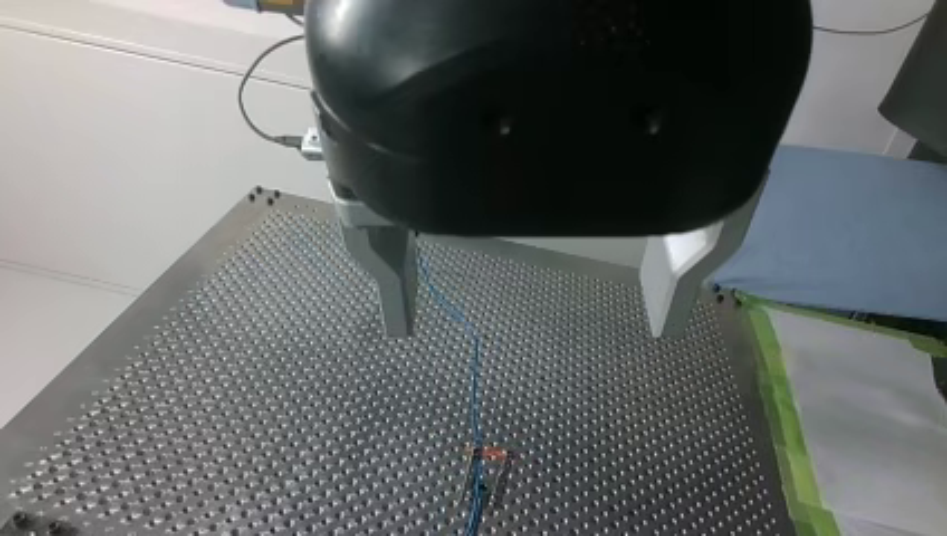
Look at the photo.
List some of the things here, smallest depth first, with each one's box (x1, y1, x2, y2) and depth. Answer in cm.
1. white paper sheet: [766, 308, 947, 536]; 92.2 cm
2. blue cable: [418, 246, 485, 536]; 93.6 cm
3. blue cloth: [712, 147, 947, 322]; 124.3 cm

